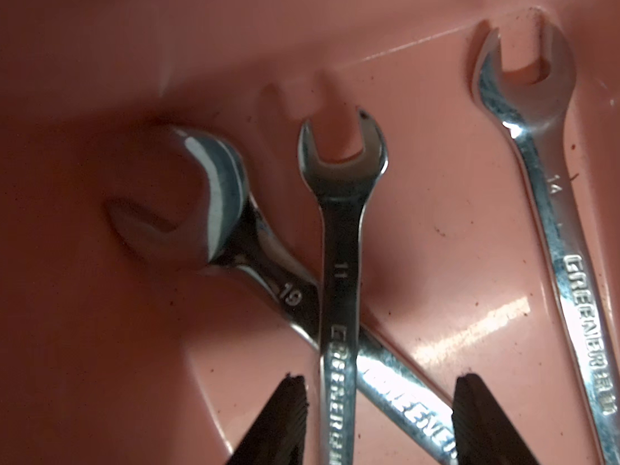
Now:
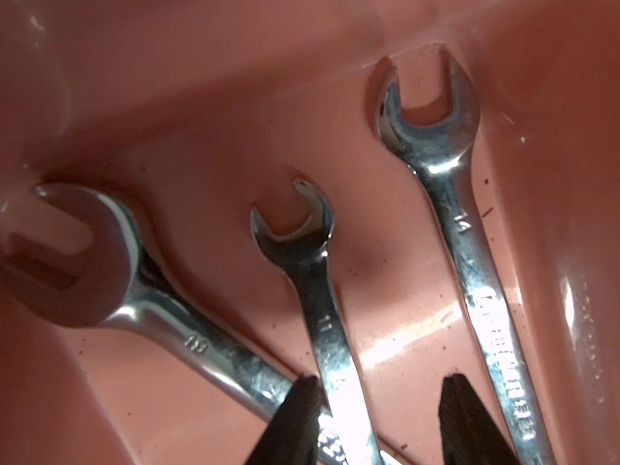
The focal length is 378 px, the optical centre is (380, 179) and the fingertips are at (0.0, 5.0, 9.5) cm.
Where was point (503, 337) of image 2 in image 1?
[586, 305]
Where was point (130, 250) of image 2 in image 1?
[230, 197]
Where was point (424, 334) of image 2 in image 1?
[506, 300]
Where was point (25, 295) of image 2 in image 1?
[129, 236]
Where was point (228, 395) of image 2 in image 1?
[311, 351]
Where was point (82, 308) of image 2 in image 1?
[182, 253]
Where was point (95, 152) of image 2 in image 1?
[204, 98]
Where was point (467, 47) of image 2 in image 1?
[566, 9]
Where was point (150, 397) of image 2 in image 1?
[233, 353]
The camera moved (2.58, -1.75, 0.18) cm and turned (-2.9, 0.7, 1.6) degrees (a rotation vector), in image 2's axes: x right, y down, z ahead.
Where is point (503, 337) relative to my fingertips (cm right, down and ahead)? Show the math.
Same point in image 1: (586, 305)
Lens distortion: small
Corrected for the turn = (586, 305) rotated by (2.9, -0.7, -1.6) degrees = (580, 278)
Shift in x = 580 − 503 = 77 px
Pixels from centre = 580 − 380 = 200 px
Depth = (focal length × move right − pixels from centre × move ahead) ÷ shift = (378 × 2.58 − 200 × 0.18) ÷ 77 = (975.24 − 36) ÷ 77 = 939.24 ÷ 77 = 12.2 cm
Right of the camera ≈ 4.0 cm
Down from the camera ≈ 4.8 cm
Offset = (right, down, depth) − fingertips = (4.0, 4.8, 12.2) − (0.0, 5.0, 9.5) = (4.0, -0.2, 2.7) cm
Between the fingers? no
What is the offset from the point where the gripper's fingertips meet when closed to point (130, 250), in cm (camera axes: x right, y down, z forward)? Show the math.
Same point in image 1: (230, 197)
Lens distortion: small
Corrected for the turn = (230, 197) rotated by (2.9, -0.7, -1.6) degrees = (225, 182)
Shift in x = 225 − 130 = 95 px
Pixels from centre = 225 − 380 = -155 px
Depth = (focal length × move right − pixels from centre × move ahead) ÷ shift = (378 × 2.58 − (-155) × 0.18) ÷ 95 = (975.24 − (-27.9)) ÷ 95 = 1003.14 ÷ 95 = 10.6 cm
Right of the camera ≈ -7.0 cm
Down from the camera ≈ 1.8 cm
Offset = (right, down, depth) − fingertips = (-7.0, 1.8, 10.6) − (0.0, 5.0, 9.5) = (-7.0, -3.2, 1.1) cm
Between the fingers? no
